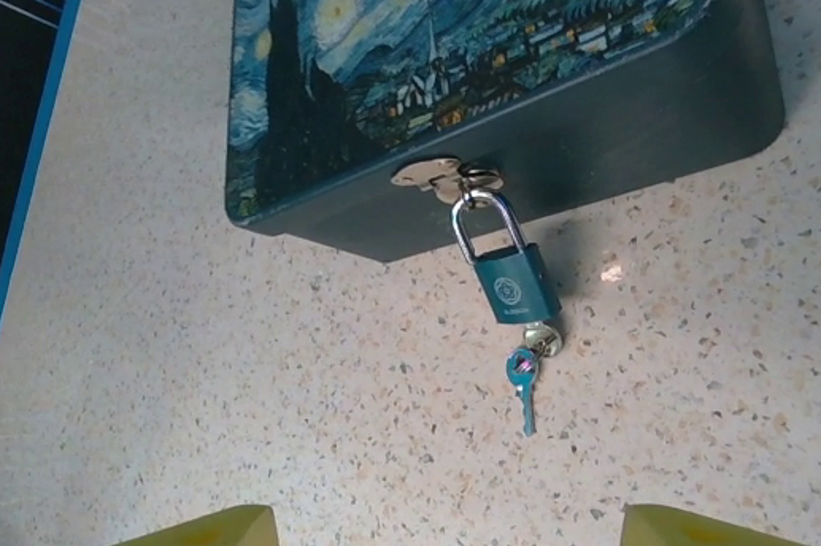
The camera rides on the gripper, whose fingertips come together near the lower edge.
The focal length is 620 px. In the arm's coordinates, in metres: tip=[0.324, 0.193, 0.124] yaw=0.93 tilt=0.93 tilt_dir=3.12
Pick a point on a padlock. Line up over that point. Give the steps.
Padlock: pixel (512, 275)
Where the gripper would land: (688, 501)
Error right in the image ≈ -0.040 m
Error up in the image ≈ 0.071 m
Image right, in the arm's axes = (cos(yaw), sin(yaw)) = (cos(0.93), sin(0.93)) = (0.598, 0.802)
Image up, in the arm's axes = (-sin(yaw), cos(yaw)) = (-0.802, 0.598)
Move = error right * image right + error up * image up = -0.040 * (0.598, 0.802) + 0.071 * (-0.802, 0.598) = (-0.081, 0.010) m
Target = tip + move = (0.324, 0.193) + (-0.081, 0.010) = (0.243, 0.203) m
Distance to move = sqrt((-0.081)^2 + 0.010^2) = 0.082 m
Lined up before the move (within 0.02 m)? 0.082 >= 0.02, so no
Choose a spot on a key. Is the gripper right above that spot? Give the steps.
Key: pixel (523, 362)
Where the gripper would land: (688, 501)
Error right in the image ≈ -0.050 m
Error up in the image ≈ 0.046 m
Image right, in the arm's axes = (cos(yaw), sin(yaw)) = (cos(0.93), sin(0.93)) = (0.598, 0.802)
Image up, in the arm's axes = (-sin(yaw), cos(yaw)) = (-0.802, 0.598)
Move = error right * image right + error up * image up = -0.050 * (0.598, 0.802) + 0.046 * (-0.802, 0.598) = (-0.067, -0.013) m
Target = tip + move = (0.324, 0.193) + (-0.067, -0.013) = (0.257, 0.180) m
Distance to move = sqrt((-0.067)^2 + (-0.013)^2) = 0.068 m
Lined up (within 0.02 m)? 0.068 >= 0.02, so no
